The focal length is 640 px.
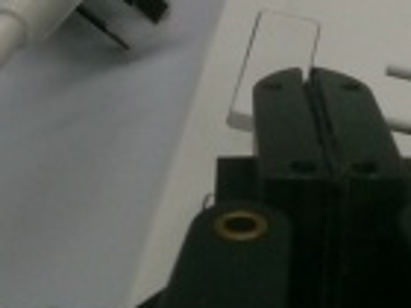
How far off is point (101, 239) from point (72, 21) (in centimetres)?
6.0

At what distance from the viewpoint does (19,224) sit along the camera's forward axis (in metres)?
0.147

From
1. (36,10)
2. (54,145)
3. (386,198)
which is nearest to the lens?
(386,198)

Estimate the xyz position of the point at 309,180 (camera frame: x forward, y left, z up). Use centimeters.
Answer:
(7.8, -1.3, -0.3)

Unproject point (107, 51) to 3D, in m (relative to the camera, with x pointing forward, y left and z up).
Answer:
(0.165, 0.025, 0.027)

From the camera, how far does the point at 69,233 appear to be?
5.76 inches

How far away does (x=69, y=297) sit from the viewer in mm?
141

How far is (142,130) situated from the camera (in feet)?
0.512

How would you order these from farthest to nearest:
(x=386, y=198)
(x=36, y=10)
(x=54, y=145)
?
(x=54, y=145) → (x=36, y=10) → (x=386, y=198)

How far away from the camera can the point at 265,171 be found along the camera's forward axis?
0.079 m

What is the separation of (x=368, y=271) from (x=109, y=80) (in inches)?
3.94

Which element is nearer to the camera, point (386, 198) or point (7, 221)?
point (386, 198)

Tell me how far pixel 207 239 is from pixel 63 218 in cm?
8.4

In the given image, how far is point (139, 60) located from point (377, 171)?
3.87 inches

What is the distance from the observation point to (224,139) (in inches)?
4.99

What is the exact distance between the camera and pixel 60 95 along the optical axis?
0.160 metres

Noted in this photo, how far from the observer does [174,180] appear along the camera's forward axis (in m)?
0.124

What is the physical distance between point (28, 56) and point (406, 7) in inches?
3.74

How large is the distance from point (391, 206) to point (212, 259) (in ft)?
0.079

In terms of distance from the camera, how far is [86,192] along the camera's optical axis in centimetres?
15.0

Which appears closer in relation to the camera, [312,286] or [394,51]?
[312,286]

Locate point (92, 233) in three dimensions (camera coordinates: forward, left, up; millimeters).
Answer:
(146, 25, -17)

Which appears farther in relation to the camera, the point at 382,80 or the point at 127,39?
the point at 127,39
